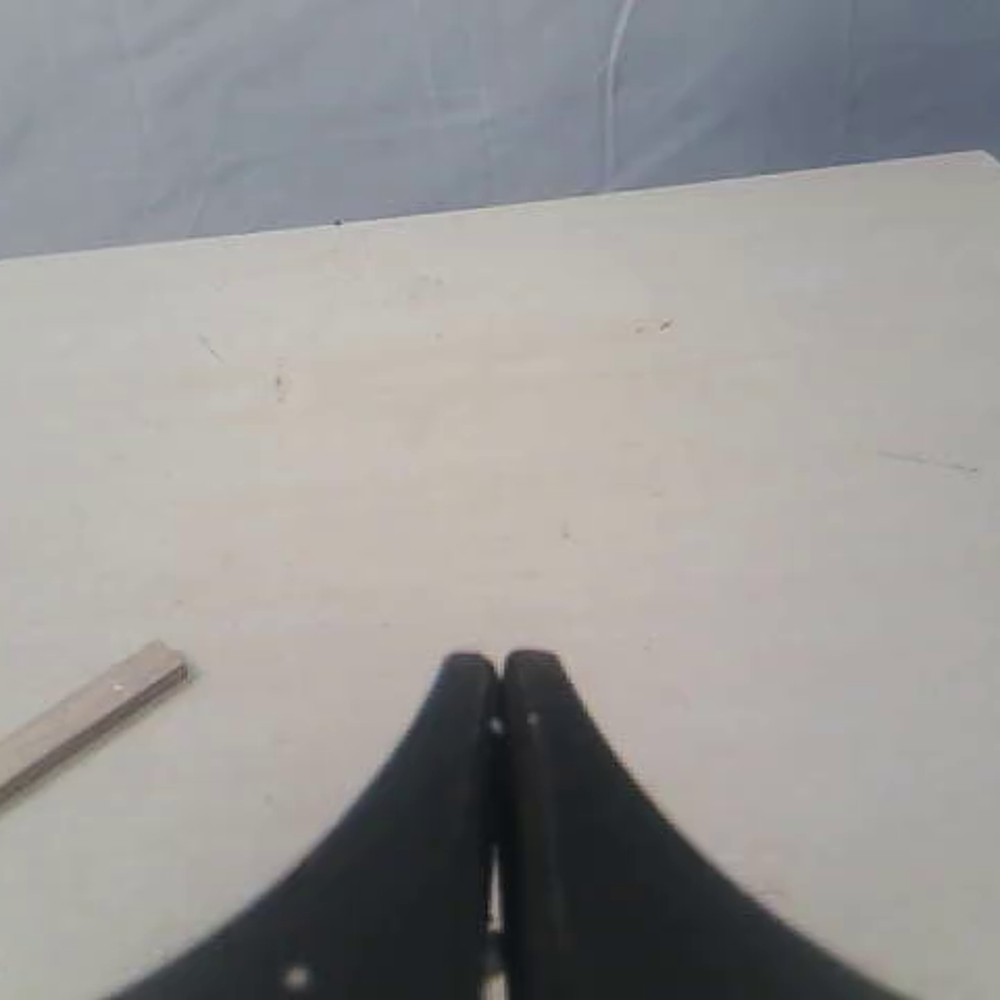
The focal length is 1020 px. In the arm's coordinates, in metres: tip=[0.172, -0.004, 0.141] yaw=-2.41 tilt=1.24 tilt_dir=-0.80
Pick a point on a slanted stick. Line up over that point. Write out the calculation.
Slanted stick: pixel (19, 763)
Spot straight below the gripper: below the image
Gap right in the image ≈ -0.168 m
Gap up in the image ≈ 0.120 m
Image right, in the arm's axes = (cos(yaw), sin(yaw)) = (cos(-2.41), sin(-2.41)) = (-0.744, -0.668)
Image up, in the arm's axes = (-sin(yaw), cos(yaw)) = (0.668, -0.744)
Move = gap right · image right + gap up · image up = -0.168 · (-0.744, -0.668) + 0.120 · (0.668, -0.744) = (0.205, 0.023) m
Goal = tip + move = (0.172, -0.004) + (0.205, 0.023) = (0.377, 0.019) m
Length of the move = √(0.205² + 0.023²) = 0.206 m
Lined up before moving (within 0.02 m)? 0.206 ≥ 0.02, so no
